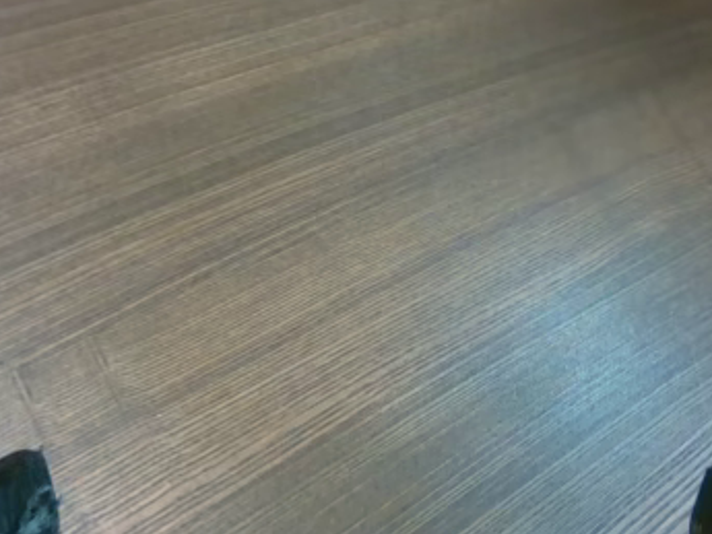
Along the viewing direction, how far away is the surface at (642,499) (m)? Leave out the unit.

0.381

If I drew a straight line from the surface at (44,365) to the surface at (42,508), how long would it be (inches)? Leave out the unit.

10.1

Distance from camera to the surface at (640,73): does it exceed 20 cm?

yes

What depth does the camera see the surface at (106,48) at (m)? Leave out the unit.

0.407

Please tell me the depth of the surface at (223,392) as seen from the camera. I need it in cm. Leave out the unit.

34.5

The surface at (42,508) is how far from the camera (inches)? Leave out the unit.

3.7

